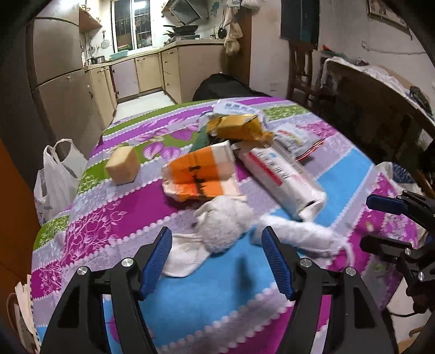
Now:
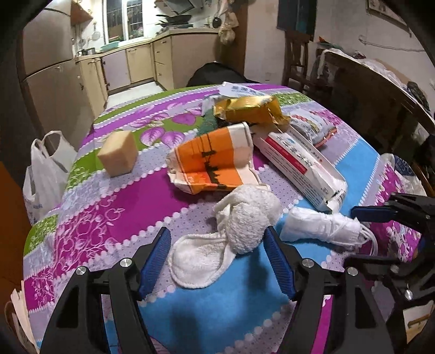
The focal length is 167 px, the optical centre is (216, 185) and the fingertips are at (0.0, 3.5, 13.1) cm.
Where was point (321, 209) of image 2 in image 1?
[295, 217]
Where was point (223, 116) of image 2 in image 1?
[215, 133]
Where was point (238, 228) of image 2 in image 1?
[208, 231]
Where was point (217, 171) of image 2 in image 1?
[203, 183]
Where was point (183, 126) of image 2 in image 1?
[181, 142]
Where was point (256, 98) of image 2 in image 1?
[241, 117]
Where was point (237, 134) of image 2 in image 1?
[218, 152]
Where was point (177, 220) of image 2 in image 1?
[167, 222]
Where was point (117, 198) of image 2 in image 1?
[120, 203]
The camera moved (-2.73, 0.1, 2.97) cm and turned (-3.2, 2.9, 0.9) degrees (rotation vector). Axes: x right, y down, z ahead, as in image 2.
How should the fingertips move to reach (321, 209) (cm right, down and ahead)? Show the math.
In image 1: (295, 217)
Lens distortion: too large to triangulate
Depth by eye: about 14.6 cm
Right of the camera: about 10.8 cm
Down from the camera: about 2.4 cm
Offset = (right, down, depth) - fingertips = (10.8, 2.4, 14.6) - (0.0, 3.5, 13.1) = (10.8, -1.1, 1.5) cm
Would the fingertips close on that exact spot? no
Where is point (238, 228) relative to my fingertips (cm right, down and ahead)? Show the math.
In image 1: (208, 231)
Lens distortion: small
Without the rotation = (208, 231) rotated by (3.2, -2.9, -0.9) degrees = (200, 221)
Disparity in x = 200 - 238 = -38 px
Pixels from centre = 200 - 216 = -16 px
Depth = (focal length * move right - pixels from centre * move ahead) / disparity = (167 * (-2.73) - (-16) * 2.97) / (-38) = (-455.91 - (-47.52)) / (-38) = -408.39 / (-38) = 10.7 cm
Right of the camera = (x - centre x) * depth / focal length = (238 - 216) * 10.7 / 167 = 1.4 cm
Down from the camera = (y - centre y) * depth / focal length = (228 - 185) * 10.7 / 167 = 2.8 cm
Offset = (right, down, depth) - fingertips = (1.4, 2.8, 10.7) - (0.0, 3.5, 13.1) = (1.4, -0.7, -2.4) cm
Would the fingertips close on that exact spot? maybe
